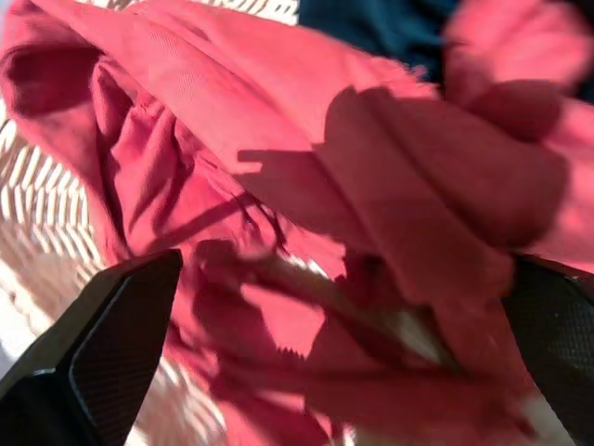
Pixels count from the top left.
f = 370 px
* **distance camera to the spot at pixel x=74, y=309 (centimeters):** 7.2
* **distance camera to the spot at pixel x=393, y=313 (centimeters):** 14.3
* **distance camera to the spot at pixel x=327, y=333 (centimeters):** 14.3
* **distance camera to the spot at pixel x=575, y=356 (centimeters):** 7.6
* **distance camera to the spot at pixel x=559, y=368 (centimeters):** 8.0
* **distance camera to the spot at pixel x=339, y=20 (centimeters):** 17.1
